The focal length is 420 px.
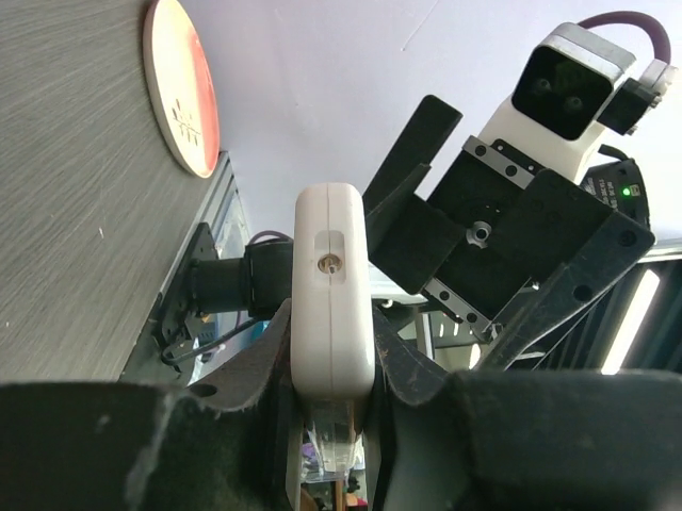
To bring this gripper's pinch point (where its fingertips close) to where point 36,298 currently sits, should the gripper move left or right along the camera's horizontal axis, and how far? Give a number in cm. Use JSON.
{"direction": "left", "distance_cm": 18.0}

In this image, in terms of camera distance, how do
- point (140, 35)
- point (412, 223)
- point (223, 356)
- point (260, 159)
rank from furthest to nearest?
point (260, 159), point (223, 356), point (140, 35), point (412, 223)

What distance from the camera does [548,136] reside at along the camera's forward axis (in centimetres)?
22.1

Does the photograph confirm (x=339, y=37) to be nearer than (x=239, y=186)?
Yes

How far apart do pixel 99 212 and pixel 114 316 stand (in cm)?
8.3

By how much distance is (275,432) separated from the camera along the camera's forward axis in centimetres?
7.4

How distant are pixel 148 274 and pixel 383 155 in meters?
0.457

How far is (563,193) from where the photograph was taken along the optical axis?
8.21 inches

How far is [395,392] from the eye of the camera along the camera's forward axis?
7.2cm

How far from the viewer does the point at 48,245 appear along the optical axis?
0.862 feet

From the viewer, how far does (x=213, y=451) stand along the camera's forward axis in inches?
1.92

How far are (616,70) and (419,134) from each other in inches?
3.59

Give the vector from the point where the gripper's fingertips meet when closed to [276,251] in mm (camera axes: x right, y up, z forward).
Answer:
(-67, 25, 302)

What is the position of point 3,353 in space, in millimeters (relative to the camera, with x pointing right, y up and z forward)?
(-181, -52, 221)

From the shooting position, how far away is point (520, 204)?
0.716 feet

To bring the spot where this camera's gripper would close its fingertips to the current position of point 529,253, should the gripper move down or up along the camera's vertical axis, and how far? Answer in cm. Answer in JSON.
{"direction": "up", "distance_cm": 2.0}

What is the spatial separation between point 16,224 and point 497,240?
0.271m

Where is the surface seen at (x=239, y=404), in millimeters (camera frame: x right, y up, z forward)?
(-16, -23, 66)

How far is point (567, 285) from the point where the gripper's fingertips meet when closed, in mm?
113

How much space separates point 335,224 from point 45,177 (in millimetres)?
259

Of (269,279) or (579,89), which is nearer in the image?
(579,89)

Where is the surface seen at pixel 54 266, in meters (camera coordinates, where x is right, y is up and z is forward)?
(-0.185, -0.006, 0.266)

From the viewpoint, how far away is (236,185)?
75.0 centimetres

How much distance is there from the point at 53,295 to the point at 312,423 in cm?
24.3

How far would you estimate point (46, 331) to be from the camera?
0.832 ft

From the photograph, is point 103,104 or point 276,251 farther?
point 276,251

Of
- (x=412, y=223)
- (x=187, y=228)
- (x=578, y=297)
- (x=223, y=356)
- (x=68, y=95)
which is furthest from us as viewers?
(x=223, y=356)
